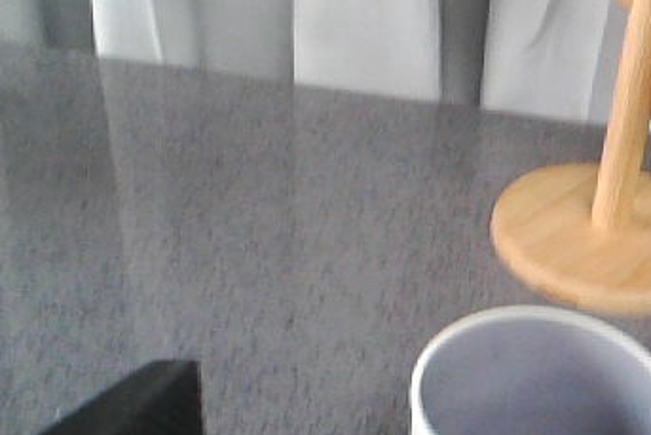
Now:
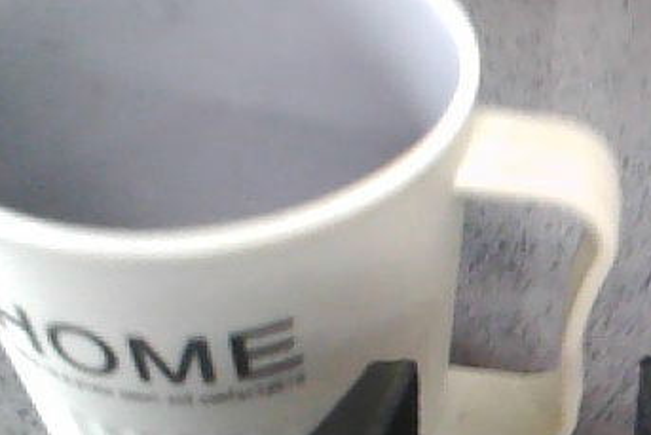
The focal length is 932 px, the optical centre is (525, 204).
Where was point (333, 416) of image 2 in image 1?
on the gripper
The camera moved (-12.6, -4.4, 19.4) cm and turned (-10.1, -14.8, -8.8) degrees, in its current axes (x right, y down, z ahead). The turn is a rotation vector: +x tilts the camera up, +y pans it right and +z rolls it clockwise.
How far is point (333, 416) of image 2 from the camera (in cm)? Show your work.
Same point in image 1: it moves with the camera, so can't triangulate
Depth ≈ 9.7 cm
